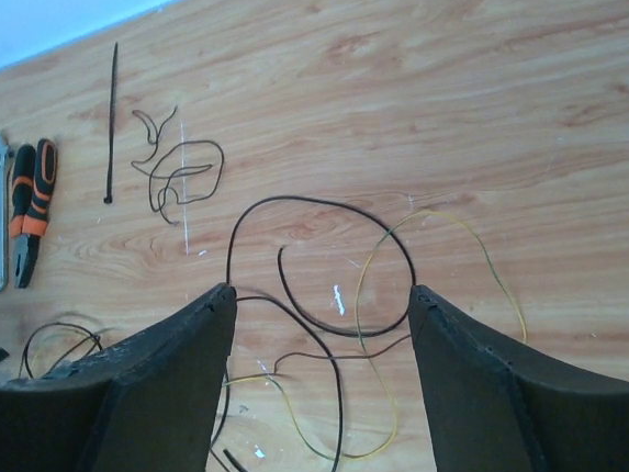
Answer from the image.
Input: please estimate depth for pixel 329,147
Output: approx. 41.2 cm
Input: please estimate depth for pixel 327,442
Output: approx. 33.7 cm
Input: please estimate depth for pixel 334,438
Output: approx. 33.5 cm
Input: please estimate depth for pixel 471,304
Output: approx. 32.3 cm
